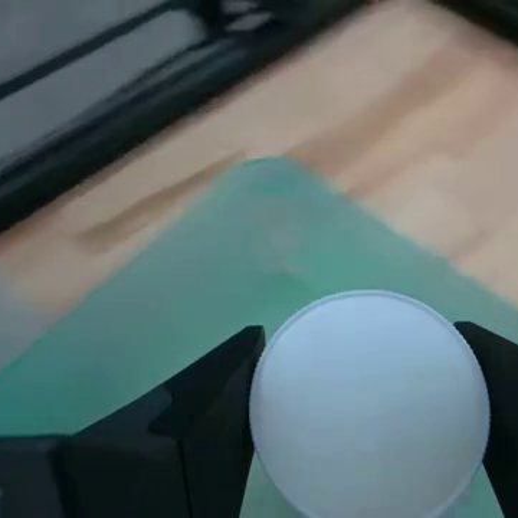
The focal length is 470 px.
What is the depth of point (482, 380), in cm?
8.8
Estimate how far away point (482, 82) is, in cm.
31.0
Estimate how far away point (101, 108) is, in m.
0.273
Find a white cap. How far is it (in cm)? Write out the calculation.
Location: (369, 410)
Edge pixels: (251, 404), (488, 404)
Size in the image = 488 - 251 = 237 px
True size: about 4.4 cm
Distance = focal length * true size / size in the image = 470 * 4.4 / 237 = 8.7 cm
